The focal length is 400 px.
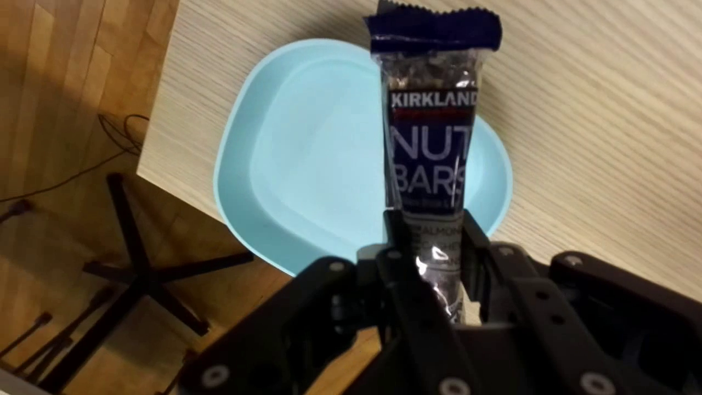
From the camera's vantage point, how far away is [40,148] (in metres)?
1.343

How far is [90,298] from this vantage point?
1.753 meters

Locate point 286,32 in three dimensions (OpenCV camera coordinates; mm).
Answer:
(-42, -103, 251)

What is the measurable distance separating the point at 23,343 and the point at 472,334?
2.729 m

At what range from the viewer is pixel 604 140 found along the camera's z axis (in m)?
0.244

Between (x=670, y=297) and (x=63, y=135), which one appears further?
(x=63, y=135)

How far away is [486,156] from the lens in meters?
0.258

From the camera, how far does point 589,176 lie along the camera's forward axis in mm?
257

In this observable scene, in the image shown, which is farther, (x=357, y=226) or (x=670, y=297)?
(x=357, y=226)

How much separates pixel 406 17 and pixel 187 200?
268mm

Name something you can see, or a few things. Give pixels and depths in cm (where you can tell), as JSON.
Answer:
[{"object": "floor", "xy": [54, 125], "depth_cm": 127.8}, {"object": "black cable", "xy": [131, 149]}]

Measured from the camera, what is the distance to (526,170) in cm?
26.4

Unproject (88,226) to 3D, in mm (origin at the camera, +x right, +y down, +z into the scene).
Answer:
(-990, 109, 1503)

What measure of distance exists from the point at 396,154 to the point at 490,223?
0.159 meters

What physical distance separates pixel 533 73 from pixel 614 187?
0.305 feet

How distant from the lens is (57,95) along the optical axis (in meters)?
1.215

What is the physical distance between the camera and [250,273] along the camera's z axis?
1422 mm

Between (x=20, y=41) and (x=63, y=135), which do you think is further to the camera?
(x=63, y=135)
